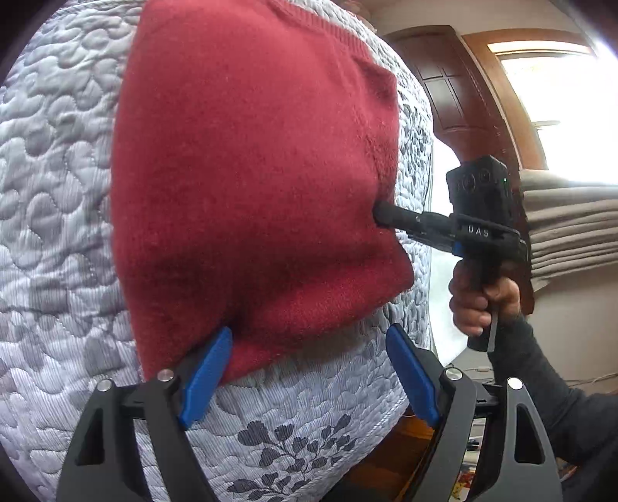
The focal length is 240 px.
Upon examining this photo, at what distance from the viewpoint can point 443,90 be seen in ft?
2.863

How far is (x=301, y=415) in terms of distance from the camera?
0.560 ft

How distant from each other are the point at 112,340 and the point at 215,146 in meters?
0.111

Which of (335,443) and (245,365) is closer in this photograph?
(245,365)

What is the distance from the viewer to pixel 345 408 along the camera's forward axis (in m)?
0.211

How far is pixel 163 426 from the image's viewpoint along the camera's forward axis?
4.6cm

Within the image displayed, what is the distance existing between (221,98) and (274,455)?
0.838 ft

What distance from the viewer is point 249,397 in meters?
0.141

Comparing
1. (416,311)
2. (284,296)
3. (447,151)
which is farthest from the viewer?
(447,151)

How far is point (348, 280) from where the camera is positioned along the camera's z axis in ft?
0.560

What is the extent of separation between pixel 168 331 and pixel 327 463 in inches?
9.45

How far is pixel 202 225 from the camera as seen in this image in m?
0.100

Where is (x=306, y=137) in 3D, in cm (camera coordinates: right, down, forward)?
(-0.1, -7.6, 13.0)

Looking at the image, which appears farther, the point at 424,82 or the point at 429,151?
the point at 424,82

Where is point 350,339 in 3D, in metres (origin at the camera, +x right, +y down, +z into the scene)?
(0.040, 0.073, 0.216)

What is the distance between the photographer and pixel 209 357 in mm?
90

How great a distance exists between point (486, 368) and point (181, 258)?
1.601 metres
